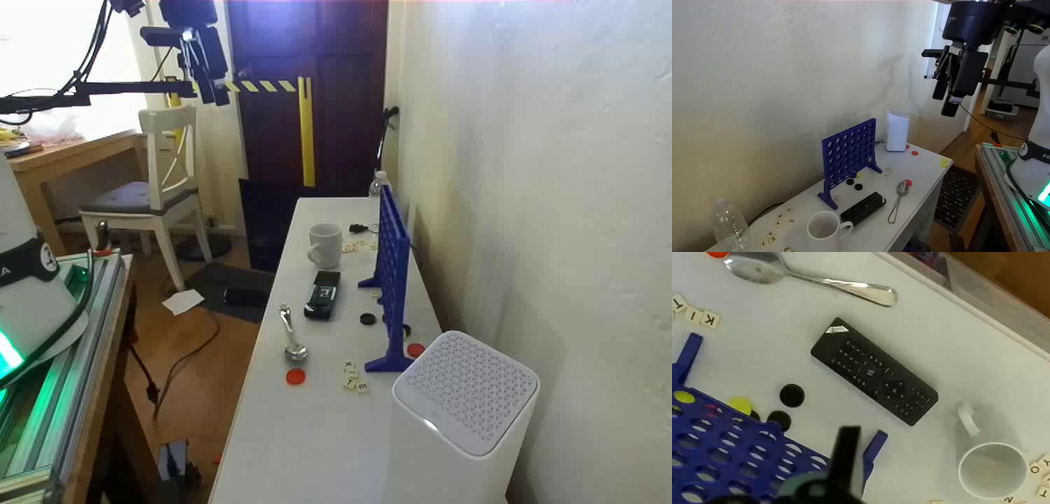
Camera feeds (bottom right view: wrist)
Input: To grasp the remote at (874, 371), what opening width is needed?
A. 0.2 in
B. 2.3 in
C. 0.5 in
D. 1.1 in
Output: B. 2.3 in
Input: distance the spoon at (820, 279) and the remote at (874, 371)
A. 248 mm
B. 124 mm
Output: B. 124 mm
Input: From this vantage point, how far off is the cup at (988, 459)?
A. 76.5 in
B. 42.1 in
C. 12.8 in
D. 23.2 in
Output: D. 23.2 in
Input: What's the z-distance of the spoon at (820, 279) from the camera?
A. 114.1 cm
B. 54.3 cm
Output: B. 54.3 cm
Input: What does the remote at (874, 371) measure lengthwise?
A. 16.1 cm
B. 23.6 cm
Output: A. 16.1 cm
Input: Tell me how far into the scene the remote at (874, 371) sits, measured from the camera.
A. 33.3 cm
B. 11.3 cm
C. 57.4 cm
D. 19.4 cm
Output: C. 57.4 cm
